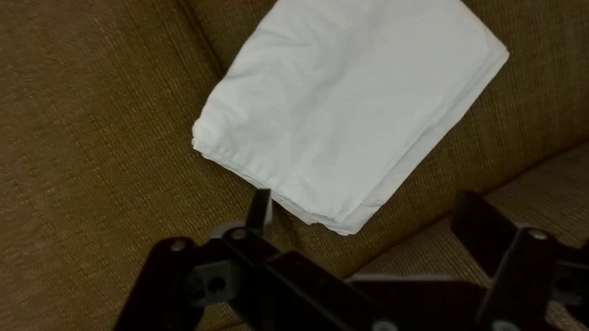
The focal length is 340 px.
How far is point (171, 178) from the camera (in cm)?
33.1
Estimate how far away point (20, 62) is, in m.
0.296
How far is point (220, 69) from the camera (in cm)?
31.7
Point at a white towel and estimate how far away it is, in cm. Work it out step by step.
Pixel: (359, 76)
Endpoints: (260, 22), (426, 153)
Size in the image = √((426 − 260)² + (153 − 22)²) = 211 px
Actual size ≈ 19.7 cm
Distance = focal length × actual size / size in the image = 340 × 19.7 / 211 = 31.7 cm
